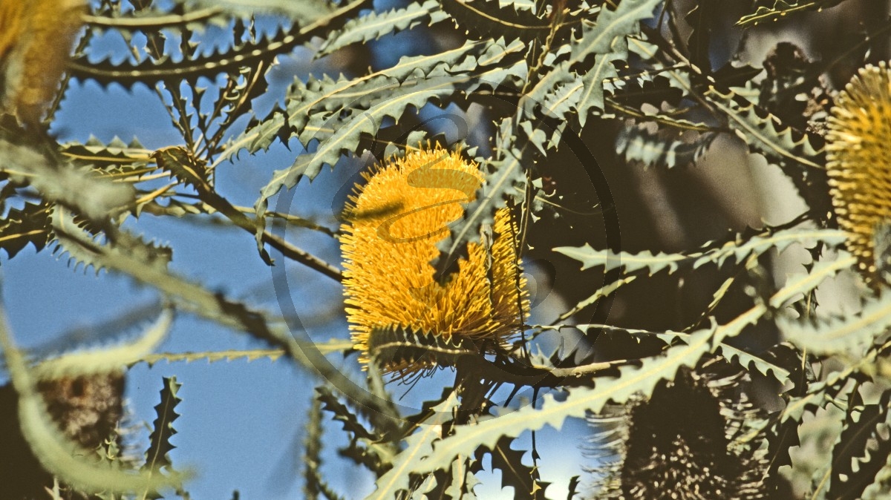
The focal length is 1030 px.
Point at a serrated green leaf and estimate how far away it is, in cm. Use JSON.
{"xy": [698, 257], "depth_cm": 45.2}
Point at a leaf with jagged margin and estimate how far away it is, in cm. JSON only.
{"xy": [619, 383], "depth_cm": 40.4}
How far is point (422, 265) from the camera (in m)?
0.427
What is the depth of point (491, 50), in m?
0.480
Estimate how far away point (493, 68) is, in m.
0.477
